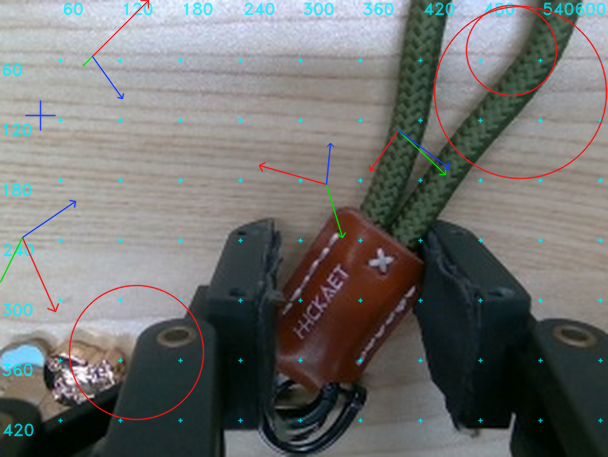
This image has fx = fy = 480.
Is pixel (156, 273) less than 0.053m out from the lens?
no

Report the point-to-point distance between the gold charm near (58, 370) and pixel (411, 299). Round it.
0.09m

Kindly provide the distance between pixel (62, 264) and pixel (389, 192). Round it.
0.08m

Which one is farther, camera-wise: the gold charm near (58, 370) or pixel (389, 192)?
the gold charm near (58, 370)

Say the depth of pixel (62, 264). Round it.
0.11m

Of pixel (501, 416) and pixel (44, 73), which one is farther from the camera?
pixel (44, 73)

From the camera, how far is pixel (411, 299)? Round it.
0.09m

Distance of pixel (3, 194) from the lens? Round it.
0.11m

